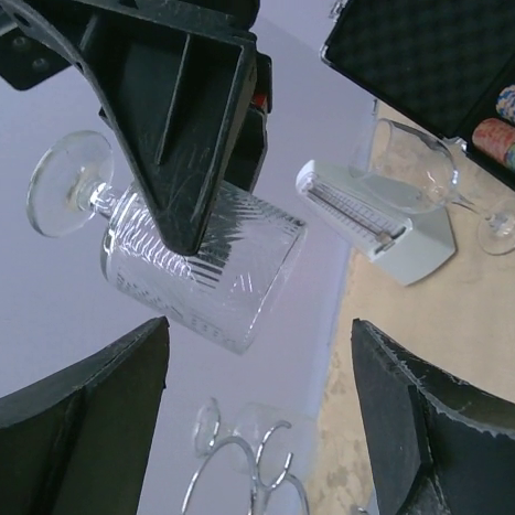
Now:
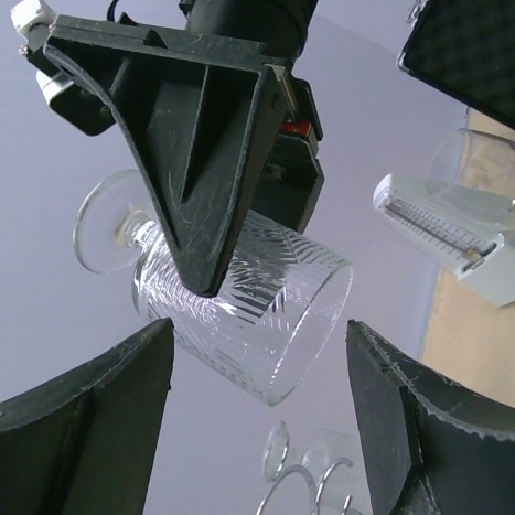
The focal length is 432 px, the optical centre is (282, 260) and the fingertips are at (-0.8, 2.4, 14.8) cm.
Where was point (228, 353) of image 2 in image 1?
[203, 312]
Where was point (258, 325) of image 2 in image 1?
[231, 286]
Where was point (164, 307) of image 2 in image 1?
[139, 269]
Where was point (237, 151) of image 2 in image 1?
[218, 119]
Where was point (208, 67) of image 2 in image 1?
[190, 35]
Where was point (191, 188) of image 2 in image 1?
[169, 151]
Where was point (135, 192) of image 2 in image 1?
[88, 154]
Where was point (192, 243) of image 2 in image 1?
[173, 204]
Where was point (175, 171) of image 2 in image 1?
[152, 134]
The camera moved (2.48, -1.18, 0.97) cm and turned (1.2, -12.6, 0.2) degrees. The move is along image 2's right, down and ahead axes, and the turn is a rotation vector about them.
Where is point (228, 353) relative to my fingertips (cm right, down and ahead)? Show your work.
Match in image 1: (203, 312)
Lens distortion: small
With the camera's turn undone = (203, 312) rotated by (-1.2, 12.6, -0.2) degrees = (299, 320)
Shift in x = 299 - 228 = 71 px
Pixels from centre = 299 - 282 = 17 px
Depth = (focal length · move right - pixels from centre · move ahead) / shift = (432 · 2.48 - 17 · 0.97) / 71 = (1071.36 - 16.49) / 71 = 1054.87 / 71 = 14.9 cm
Right of the camera = (x - centre x) · depth / focal length = (228 - 282) · 14.9 / 432 = -1.9 cm
Down from the camera = (y - centre y) · depth / focal length = (353 - 260) · 14.9 / 432 = 3.2 cm
Offset = (right, down, depth) - fingertips = (-1.9, 3.2, 14.9) - (-0.8, 2.4, 14.8) = (-1.1, 0.8, 0.1) cm
Between the fingers? yes
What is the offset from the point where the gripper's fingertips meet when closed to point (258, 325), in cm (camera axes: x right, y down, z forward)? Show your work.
Match in image 1: (231, 286)
Lens distortion: small
With the camera's turn undone = (231, 286) rotated by (-1.2, 12.6, -0.2) degrees = (326, 295)
Shift in x = 326 - 258 = 68 px
Pixels from centre = 326 - 282 = 44 px
Depth = (focal length · move right - pixels from centre · move ahead) / shift = (432 · 2.48 - 44 · 0.97) / 68 = (1071.36 - 42.68) / 68 = 1028.68 / 68 = 15.1 cm
Right of the camera = (x - centre x) · depth / focal length = (258 - 282) · 15.1 / 432 = -0.8 cm
Down from the camera = (y - centre y) · depth / focal length = (325 - 260) · 15.1 / 432 = 2.3 cm
Offset = (right, down, depth) - fingertips = (-0.8, 2.3, 15.1) - (-0.8, 2.4, 14.8) = (0.0, -0.1, 0.3) cm
Between the fingers? yes
